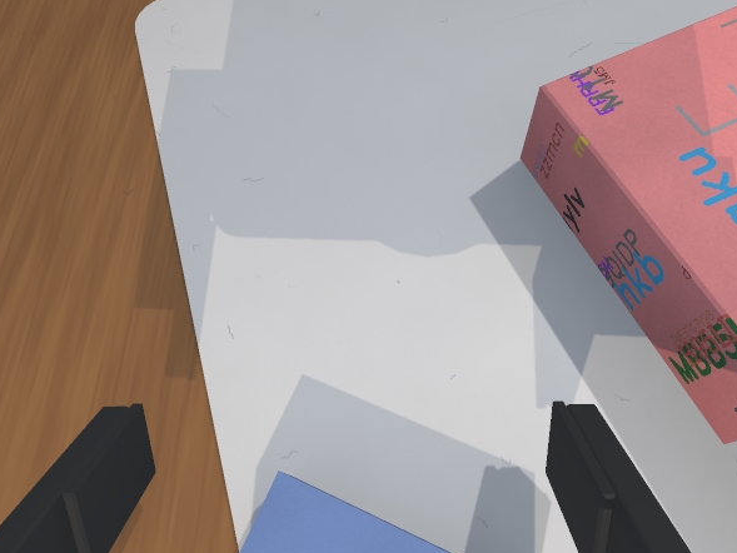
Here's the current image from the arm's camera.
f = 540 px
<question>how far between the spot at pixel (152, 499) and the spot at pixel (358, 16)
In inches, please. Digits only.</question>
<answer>7.0</answer>
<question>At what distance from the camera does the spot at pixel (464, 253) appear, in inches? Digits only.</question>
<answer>6.2</answer>
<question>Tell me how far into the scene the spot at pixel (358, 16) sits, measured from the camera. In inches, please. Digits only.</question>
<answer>8.0</answer>
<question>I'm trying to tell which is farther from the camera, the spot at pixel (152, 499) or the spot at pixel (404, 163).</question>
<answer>spot at pixel (404, 163)</answer>
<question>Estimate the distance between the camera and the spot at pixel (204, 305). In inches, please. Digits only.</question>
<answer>6.2</answer>
